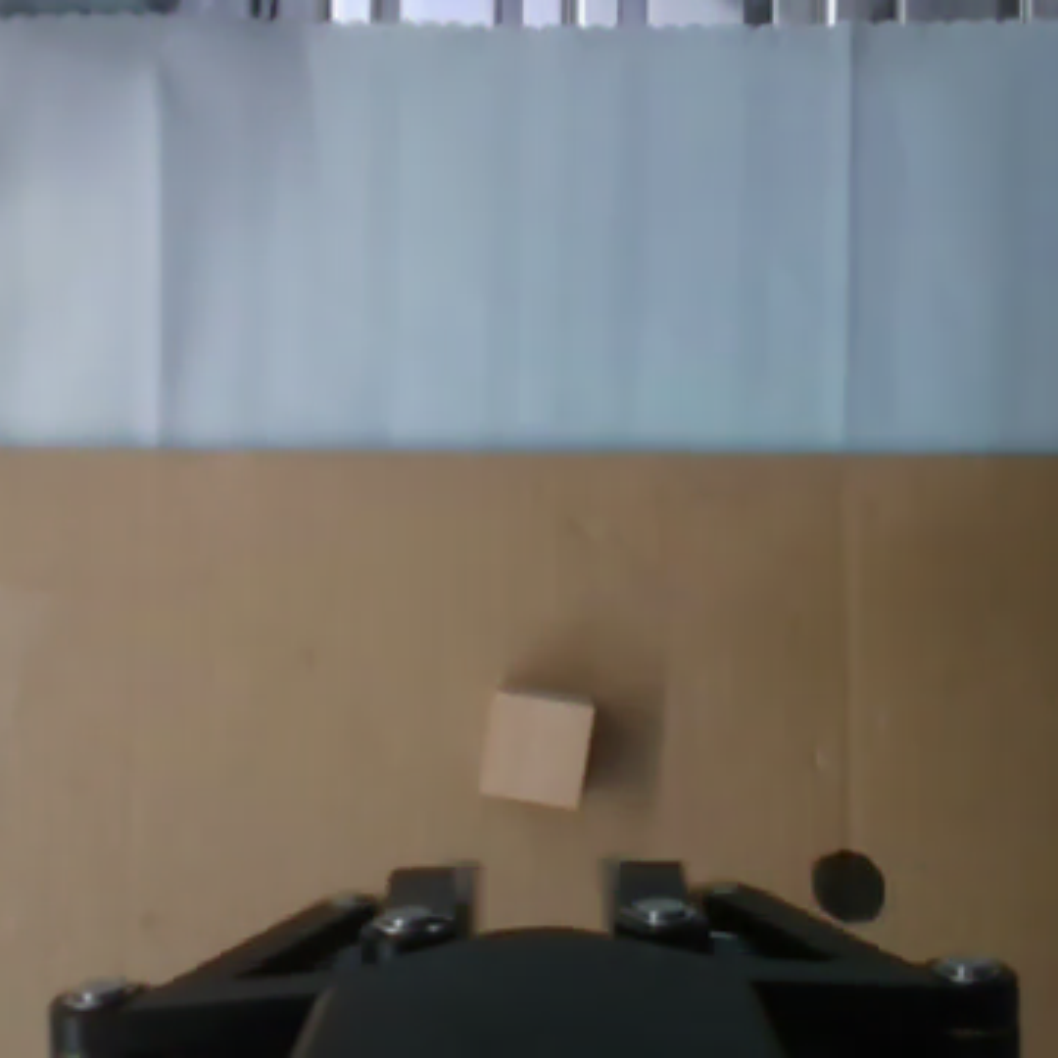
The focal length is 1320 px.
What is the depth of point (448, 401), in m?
0.417
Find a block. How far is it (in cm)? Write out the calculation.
Pixel: (539, 724)
Endpoints: (530, 801), (543, 696)
Apparent size = sqrt((543 - 530)^2 + (801 - 696)^2) = 106 px
Real size: about 3.0 cm
Depth = focal length * real size / apparent size = 1320 * 3.0 / 106 = 37.4 cm
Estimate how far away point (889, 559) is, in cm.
40.6
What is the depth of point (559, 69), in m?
0.421
